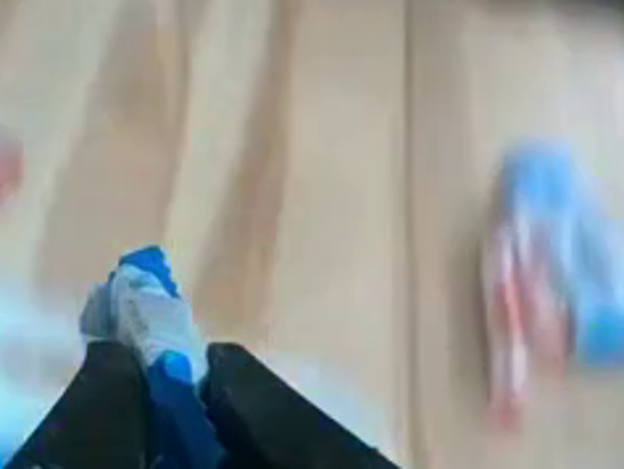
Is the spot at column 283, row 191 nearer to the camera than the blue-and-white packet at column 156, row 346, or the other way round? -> The blue-and-white packet at column 156, row 346
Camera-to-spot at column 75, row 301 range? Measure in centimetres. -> 28.5 cm
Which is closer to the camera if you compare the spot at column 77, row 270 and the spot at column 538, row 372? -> The spot at column 77, row 270
